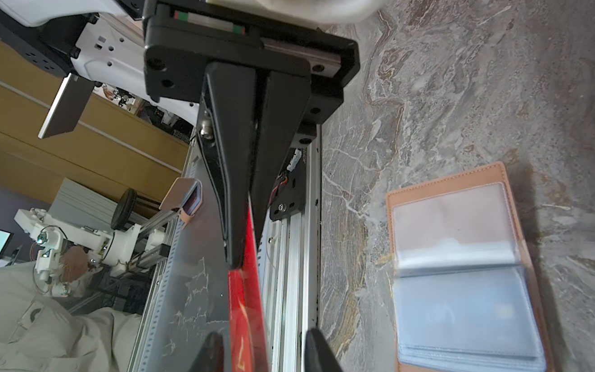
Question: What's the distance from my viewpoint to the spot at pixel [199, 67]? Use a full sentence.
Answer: Seen from the camera, the spot at pixel [199, 67] lies at a depth of 12.2 centimetres.

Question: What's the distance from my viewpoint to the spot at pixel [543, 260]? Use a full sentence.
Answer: Seen from the camera, the spot at pixel [543, 260] lies at a depth of 23.7 centimetres.

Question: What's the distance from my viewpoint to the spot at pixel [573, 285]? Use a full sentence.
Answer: Seen from the camera, the spot at pixel [573, 285] lies at a depth of 22.1 centimetres.

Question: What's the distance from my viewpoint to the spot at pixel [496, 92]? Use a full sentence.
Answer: Seen from the camera, the spot at pixel [496, 92] lies at a depth of 30.6 centimetres.

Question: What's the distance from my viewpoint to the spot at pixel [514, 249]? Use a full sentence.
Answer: Seen from the camera, the spot at pixel [514, 249] lies at a depth of 24.0 centimetres.

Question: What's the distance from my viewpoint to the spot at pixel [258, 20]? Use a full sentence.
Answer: Seen from the camera, the spot at pixel [258, 20] lies at a depth of 12.7 centimetres.

